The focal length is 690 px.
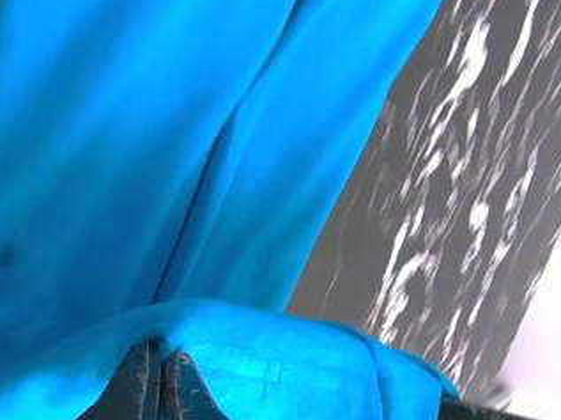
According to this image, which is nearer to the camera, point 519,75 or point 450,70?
point 450,70

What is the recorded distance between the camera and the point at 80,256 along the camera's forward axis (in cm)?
23.6

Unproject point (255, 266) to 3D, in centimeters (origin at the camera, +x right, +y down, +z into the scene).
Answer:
(-1.2, 2.5, 30.9)

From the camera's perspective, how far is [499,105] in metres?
0.472

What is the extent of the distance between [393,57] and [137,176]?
0.139 metres

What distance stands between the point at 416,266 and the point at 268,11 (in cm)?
27.2

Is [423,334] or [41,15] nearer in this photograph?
[41,15]

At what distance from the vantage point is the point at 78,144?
225 mm

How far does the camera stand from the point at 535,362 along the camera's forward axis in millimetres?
790

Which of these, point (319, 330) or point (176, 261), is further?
point (176, 261)

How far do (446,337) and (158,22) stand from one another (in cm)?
43.4

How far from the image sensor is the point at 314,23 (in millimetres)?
278

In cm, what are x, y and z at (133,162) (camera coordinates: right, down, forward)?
(-5.2, -1.7, 24.3)

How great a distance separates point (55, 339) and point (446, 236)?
0.334 m

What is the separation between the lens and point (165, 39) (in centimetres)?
23.4

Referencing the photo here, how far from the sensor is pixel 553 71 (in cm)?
50.9

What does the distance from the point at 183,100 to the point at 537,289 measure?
0.546 meters

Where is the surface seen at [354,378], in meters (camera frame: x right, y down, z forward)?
(0.025, 0.059, 0.243)

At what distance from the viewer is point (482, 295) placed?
0.601 m

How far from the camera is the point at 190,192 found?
0.879 feet

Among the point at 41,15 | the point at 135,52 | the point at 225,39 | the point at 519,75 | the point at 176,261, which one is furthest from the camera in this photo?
the point at 519,75

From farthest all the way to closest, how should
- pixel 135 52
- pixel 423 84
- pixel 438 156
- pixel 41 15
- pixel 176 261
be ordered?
pixel 438 156 → pixel 423 84 → pixel 176 261 → pixel 135 52 → pixel 41 15

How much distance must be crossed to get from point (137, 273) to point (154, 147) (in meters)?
0.048
